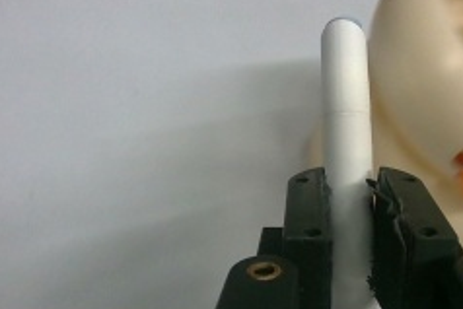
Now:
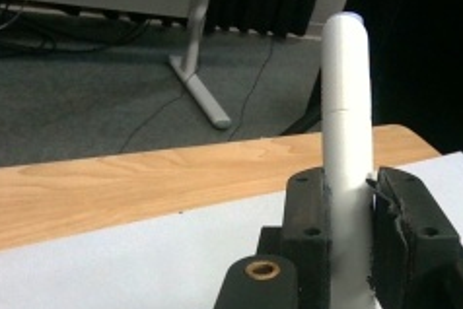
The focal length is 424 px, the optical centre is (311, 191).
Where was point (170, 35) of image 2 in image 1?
out of view
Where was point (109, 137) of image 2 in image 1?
out of view
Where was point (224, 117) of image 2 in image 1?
out of view
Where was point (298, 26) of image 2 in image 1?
out of view
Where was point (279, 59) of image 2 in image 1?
out of view
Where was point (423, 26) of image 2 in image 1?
out of view
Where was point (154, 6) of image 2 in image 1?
out of view
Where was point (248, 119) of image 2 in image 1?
out of view
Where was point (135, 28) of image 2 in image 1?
out of view
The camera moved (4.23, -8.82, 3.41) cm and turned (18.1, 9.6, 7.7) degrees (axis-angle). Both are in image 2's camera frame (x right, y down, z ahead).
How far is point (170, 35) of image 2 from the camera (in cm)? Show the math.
Match in image 1: out of view, so can't triangulate
Estimated depth ≈ 200.5 cm
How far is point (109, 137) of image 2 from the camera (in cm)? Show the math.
Match in image 1: out of view, so can't triangulate
Estimated depth ≈ 131.2 cm
